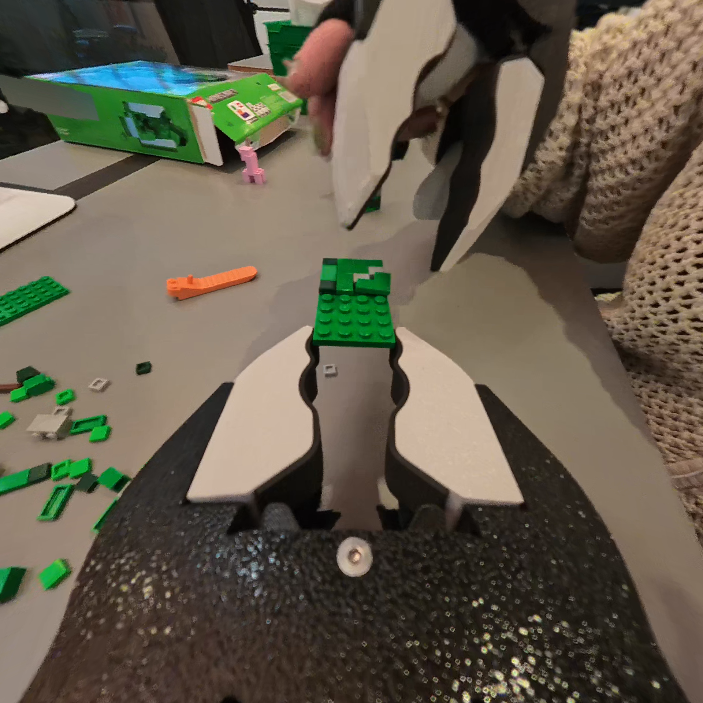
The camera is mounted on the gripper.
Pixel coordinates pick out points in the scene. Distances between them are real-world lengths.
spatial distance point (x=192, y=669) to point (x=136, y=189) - 19.2 inches
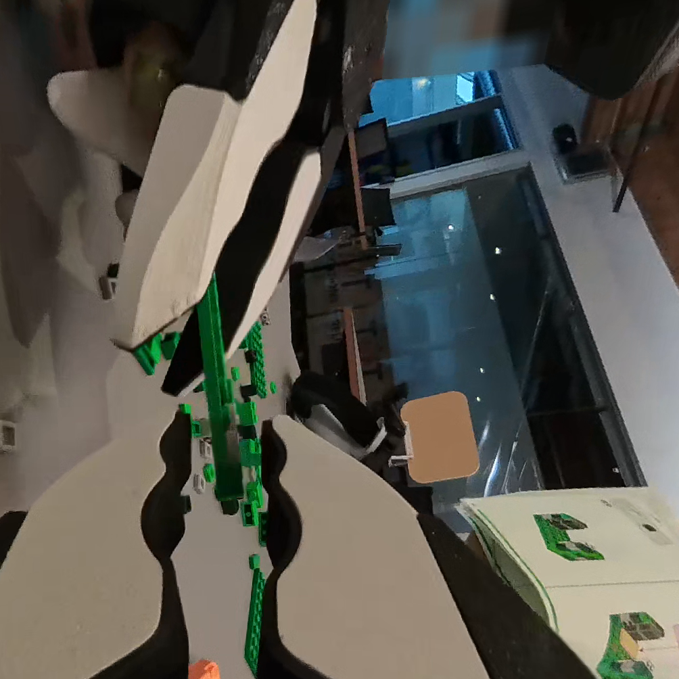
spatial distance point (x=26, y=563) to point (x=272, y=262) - 4.9 inches
